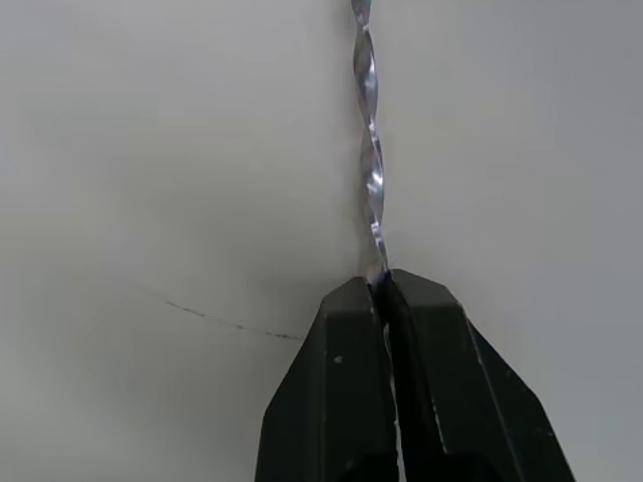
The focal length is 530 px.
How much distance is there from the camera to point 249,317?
0.340ft

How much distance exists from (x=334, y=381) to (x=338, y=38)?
72 millimetres

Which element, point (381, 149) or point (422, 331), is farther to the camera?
point (381, 149)

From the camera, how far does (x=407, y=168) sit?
0.103 metres

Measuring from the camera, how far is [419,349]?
0.069 meters

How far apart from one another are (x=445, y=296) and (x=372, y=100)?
44 mm

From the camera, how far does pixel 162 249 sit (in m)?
0.108

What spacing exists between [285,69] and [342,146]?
2.0 cm

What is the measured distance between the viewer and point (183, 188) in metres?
0.109

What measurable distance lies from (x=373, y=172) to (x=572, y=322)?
4.7 centimetres

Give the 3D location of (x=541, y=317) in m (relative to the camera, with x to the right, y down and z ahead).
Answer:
(0.041, 0.014, 0.099)

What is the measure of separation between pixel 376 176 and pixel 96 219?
5.8cm

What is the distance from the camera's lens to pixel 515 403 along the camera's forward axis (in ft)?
0.210

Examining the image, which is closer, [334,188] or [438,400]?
[438,400]

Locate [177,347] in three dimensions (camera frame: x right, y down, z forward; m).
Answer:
(-0.028, 0.021, 0.104)

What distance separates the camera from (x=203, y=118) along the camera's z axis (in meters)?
0.110

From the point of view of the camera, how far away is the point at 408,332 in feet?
0.240

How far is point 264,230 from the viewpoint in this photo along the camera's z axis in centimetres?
10.5

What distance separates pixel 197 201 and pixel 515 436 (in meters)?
0.074

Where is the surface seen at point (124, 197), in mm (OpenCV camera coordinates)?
(-41, -9, 110)
